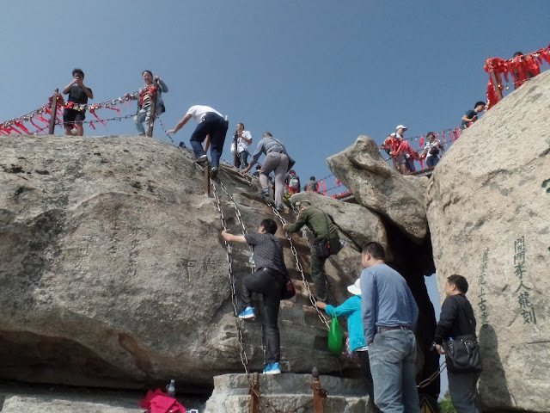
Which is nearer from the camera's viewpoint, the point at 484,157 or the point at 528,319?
the point at 528,319

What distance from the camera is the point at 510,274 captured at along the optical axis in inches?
254

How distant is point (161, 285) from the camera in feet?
20.0

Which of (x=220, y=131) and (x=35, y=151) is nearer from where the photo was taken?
(x=35, y=151)

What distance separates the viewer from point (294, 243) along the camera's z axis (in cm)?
862

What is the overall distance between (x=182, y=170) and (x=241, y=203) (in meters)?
1.24

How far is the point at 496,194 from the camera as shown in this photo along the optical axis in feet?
23.2

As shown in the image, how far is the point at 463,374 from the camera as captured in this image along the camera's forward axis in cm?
577

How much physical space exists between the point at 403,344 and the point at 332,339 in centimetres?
215

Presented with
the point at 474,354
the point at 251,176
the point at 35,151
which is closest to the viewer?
the point at 474,354

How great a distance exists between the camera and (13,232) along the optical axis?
5797mm

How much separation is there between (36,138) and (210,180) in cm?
293

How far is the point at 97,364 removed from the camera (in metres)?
6.39

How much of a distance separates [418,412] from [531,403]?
6.76 ft

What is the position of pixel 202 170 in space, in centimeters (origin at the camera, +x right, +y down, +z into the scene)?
(-137, -67, 860)

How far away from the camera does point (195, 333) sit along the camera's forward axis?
6066 mm

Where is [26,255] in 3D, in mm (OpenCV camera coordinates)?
(-3138, 623, 5762)

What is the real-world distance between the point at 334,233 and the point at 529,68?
19.1 ft

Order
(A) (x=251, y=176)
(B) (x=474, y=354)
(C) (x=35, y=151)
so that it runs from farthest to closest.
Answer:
(A) (x=251, y=176), (C) (x=35, y=151), (B) (x=474, y=354)

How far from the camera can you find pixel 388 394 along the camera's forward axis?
15.0 ft

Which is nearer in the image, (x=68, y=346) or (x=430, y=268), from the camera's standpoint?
(x=68, y=346)

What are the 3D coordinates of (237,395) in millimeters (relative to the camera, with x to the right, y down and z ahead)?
(-435, 2197, 5320)

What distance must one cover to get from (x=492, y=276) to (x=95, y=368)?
19.2 feet
